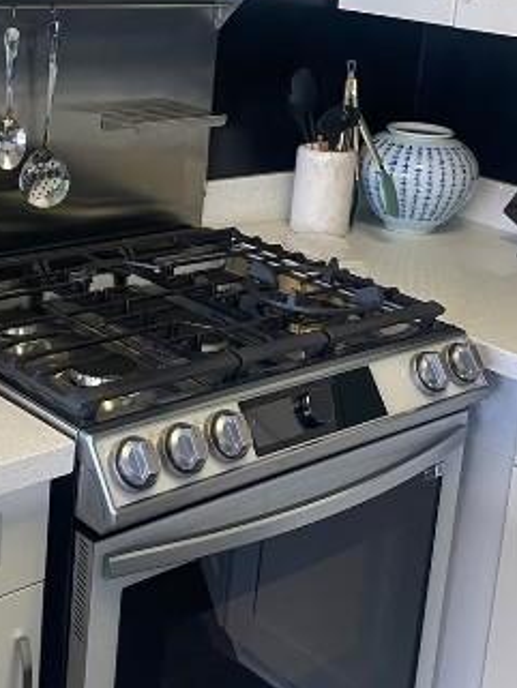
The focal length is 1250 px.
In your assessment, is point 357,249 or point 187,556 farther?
point 357,249

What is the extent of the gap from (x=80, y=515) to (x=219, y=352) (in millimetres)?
325

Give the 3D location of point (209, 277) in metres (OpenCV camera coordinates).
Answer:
(-0.09, -0.12, 2.17)

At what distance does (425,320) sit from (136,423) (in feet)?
2.00

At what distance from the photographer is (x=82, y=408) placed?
1578 millimetres

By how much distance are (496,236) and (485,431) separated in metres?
0.69

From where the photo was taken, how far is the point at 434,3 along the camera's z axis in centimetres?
242

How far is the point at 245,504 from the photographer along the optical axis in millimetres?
1758

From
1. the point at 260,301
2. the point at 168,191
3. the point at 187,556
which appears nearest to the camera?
the point at 187,556

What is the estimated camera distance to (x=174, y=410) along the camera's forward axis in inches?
65.5

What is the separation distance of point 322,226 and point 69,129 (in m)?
0.64

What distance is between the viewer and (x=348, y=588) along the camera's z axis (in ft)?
6.71

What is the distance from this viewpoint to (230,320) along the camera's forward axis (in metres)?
1.95

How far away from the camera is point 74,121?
2.19 meters

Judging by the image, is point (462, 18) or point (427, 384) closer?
point (427, 384)

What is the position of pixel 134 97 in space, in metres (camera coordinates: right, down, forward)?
(-0.23, -0.46, 2.28)

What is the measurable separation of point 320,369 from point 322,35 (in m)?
1.06

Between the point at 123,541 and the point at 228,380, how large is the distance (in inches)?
10.7

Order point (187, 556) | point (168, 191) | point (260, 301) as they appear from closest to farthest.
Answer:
1. point (187, 556)
2. point (260, 301)
3. point (168, 191)

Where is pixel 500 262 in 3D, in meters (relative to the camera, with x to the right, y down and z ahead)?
(0.48, -0.17, 2.53)

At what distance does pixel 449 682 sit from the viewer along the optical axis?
2300mm

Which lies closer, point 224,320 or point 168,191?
point 224,320

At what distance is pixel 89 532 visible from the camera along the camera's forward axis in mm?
1613
